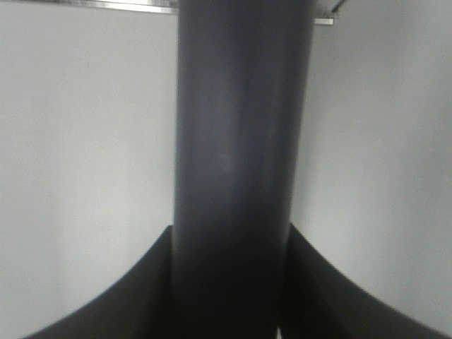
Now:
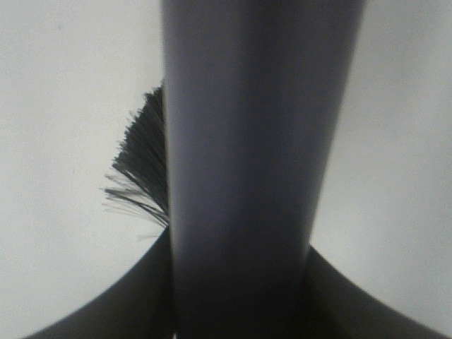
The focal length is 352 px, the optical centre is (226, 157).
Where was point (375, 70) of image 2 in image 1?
[348, 88]
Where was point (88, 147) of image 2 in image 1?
[119, 164]
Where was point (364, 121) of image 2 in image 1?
[344, 129]
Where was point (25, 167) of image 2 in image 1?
[68, 183]
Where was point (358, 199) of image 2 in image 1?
[345, 196]
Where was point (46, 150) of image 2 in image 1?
[85, 168]
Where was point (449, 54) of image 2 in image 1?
[407, 71]
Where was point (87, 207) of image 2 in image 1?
[119, 214]
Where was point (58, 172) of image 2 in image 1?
[95, 186]
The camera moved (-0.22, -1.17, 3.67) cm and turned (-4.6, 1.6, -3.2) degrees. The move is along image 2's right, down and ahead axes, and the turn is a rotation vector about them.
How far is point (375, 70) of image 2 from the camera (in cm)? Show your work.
Match in image 1: (348, 88)
Lens distortion: small
Corrected for the turn = (348, 88) rotated by (4.6, -1.6, 3.2) degrees = (344, 66)
Shift in x = 344 - 375 = -31 px
Pixels from centre = 344 - 226 = 118 px
Depth = (focal length * move right - pixels from centre * move ahead) / shift = (352 * (-0.22) - 118 * 3.67) / (-31) = (-77.44 - 433.06) / (-31) = -510.5 / (-31) = 16.5 cm
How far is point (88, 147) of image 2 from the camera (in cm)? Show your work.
Match in image 1: (119, 164)
Lens distortion: small
Corrected for the turn = (119, 164) rotated by (4.6, -1.6, 3.2) degrees = (108, 129)
Shift in x = 108 - 88 = 20 px
Pixels from centre = 108 - 226 = -118 px
Depth = (focal length * move right - pixels from centre * move ahead) / shift = (352 * (-0.22) - (-118) * 3.67) / 20 = (-77.44 - (-433.06)) / 20 = 355.62 / 20 = 17.8 cm
